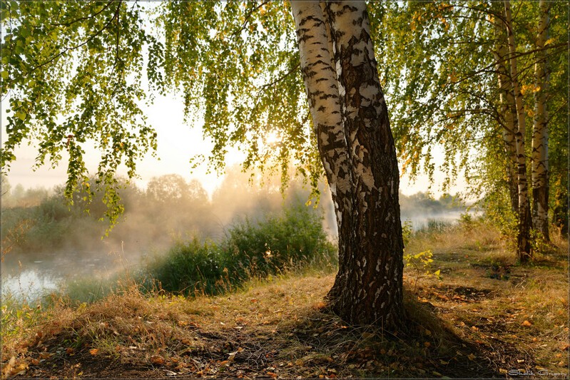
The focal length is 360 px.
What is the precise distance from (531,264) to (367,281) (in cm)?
514

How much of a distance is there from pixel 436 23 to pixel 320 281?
4.38 meters

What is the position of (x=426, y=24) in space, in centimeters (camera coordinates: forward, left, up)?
(566, -221, 258)

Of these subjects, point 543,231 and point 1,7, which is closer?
point 1,7

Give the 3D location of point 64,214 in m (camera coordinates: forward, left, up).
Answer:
(16.14, 9.80, -1.08)

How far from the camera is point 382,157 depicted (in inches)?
122

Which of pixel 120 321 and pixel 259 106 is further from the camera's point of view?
pixel 259 106

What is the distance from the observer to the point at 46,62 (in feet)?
11.7

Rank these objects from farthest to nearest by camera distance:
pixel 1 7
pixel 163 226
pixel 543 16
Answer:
pixel 163 226
pixel 543 16
pixel 1 7

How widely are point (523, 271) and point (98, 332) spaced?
6.55 m

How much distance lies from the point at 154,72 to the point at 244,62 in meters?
1.68

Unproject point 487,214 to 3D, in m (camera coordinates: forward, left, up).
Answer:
(8.84, -4.93, -0.59)

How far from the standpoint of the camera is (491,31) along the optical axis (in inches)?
314

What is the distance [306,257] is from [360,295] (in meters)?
5.79

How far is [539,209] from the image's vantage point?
7680 millimetres

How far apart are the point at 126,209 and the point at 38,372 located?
16.0 m

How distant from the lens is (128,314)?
3.51m

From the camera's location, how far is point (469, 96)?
7.08m

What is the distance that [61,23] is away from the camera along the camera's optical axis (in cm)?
352

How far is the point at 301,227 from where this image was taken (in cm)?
1060

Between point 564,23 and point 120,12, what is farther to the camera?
point 564,23

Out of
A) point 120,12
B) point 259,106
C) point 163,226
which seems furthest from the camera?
point 163,226

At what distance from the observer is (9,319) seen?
4516mm
